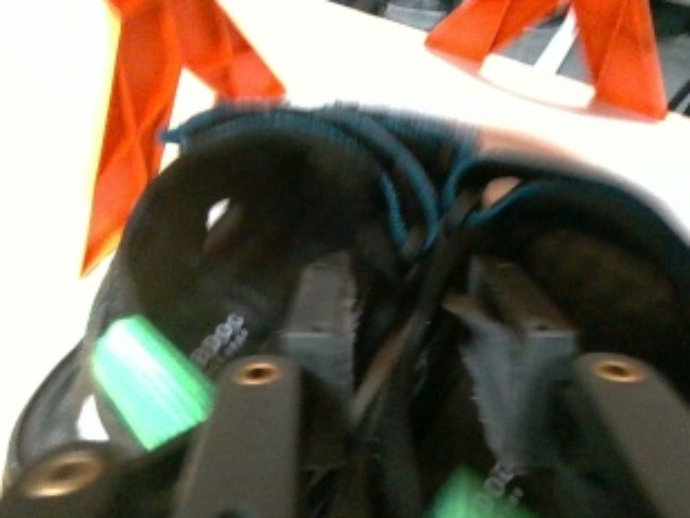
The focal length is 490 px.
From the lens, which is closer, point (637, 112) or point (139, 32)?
point (139, 32)

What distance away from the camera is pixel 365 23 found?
34.0 centimetres

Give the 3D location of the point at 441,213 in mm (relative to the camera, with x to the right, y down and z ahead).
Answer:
(23, -11, 117)

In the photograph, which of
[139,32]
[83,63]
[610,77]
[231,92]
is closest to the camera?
[139,32]

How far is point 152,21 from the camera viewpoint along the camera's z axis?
16.2 cm

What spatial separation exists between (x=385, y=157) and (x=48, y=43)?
11.28 inches

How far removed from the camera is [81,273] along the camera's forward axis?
178mm

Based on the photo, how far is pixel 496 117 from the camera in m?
0.277

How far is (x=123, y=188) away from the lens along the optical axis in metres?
0.178

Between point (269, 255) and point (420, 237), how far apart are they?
3.6 cm

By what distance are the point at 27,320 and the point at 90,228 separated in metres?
0.044

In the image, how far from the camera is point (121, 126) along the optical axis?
0.168 meters

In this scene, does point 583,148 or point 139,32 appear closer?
point 139,32

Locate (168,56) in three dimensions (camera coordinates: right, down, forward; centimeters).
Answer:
(-6.2, -7.1, 17.3)

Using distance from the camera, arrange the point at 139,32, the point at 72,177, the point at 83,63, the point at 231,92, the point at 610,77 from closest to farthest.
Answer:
the point at 139,32 → the point at 231,92 → the point at 72,177 → the point at 610,77 → the point at 83,63

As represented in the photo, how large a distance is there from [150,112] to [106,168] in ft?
0.085

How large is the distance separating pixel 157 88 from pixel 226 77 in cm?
3.3

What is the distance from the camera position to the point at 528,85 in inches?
11.86

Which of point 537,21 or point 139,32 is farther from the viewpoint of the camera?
point 537,21

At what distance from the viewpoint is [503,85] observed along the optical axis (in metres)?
0.298

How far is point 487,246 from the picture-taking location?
3.73 inches

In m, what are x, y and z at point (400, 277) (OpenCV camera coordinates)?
(0.011, 0.004, 0.097)

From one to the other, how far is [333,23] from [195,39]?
7.25 inches
